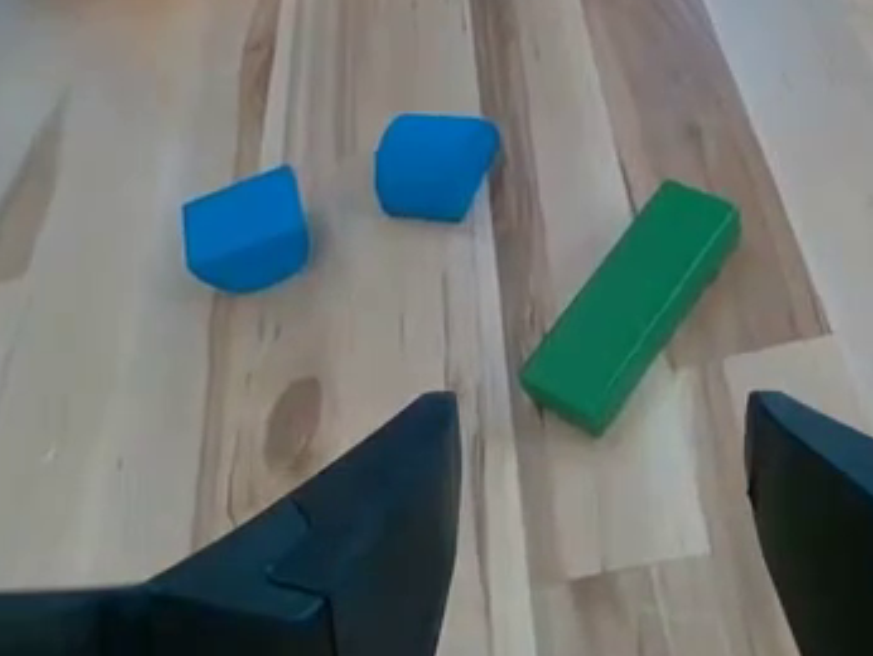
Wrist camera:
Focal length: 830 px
Asked to hand over the right-hand one of the two as seen in the picture, which would you give, the green bar or the blue blocks? -> the green bar
If this photo were mirrored by mistake, on which side of the blue blocks would the green bar appear, left or right? -> left
